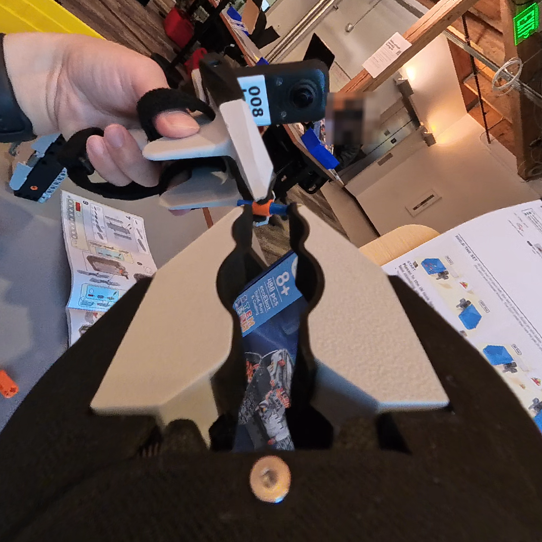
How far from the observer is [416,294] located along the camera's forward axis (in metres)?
0.09

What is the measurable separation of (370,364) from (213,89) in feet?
0.58

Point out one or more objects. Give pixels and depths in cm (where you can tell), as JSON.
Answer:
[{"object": "booklet", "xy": [104, 253], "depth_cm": 45.0}, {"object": "blue pin", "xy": [280, 207]}, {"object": "orange connector", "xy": [4, 383], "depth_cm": 29.7}]

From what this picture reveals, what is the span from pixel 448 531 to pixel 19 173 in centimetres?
46.9

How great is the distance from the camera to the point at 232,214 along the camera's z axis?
0.395 feet

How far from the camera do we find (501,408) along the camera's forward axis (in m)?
0.07

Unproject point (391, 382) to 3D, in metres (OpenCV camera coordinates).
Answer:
(0.024, 0.021, 0.070)

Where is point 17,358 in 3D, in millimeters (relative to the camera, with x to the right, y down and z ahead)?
(-224, 74, 320)

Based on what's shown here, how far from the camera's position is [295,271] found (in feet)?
1.47

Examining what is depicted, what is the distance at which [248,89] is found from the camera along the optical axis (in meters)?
0.26

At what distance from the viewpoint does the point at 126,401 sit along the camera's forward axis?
6.8 centimetres

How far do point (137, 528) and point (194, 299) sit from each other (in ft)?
0.15

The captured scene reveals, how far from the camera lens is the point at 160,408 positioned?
0.07 metres

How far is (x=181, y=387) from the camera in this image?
70 mm
